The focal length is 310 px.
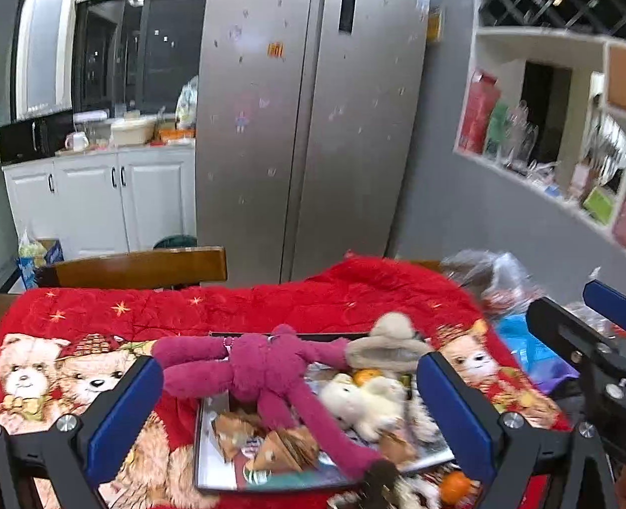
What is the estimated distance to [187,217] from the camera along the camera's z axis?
1628mm

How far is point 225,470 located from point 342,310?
32.7 cm

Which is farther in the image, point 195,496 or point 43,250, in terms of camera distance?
point 43,250

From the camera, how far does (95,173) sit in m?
1.33

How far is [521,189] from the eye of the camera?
76.9 cm

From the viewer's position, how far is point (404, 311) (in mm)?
530

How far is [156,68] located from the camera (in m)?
1.53

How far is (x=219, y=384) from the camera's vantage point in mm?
281

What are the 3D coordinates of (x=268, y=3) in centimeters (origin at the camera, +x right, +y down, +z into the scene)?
(-14.0, -92.3, 84.0)

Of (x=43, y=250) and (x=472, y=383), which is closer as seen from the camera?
(x=472, y=383)

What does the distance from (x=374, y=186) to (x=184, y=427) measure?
122.9 centimetres

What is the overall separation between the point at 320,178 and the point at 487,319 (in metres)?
0.90

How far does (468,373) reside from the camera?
0.41 metres

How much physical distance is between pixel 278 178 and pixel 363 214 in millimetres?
426

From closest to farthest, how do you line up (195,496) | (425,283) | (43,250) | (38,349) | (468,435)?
(468,435) → (195,496) → (38,349) → (425,283) → (43,250)

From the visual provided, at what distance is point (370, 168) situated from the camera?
127.8 centimetres

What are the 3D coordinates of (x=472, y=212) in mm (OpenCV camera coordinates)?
(578, -153, 1002)

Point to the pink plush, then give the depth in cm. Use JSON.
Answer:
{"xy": [259, 372], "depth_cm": 29.4}
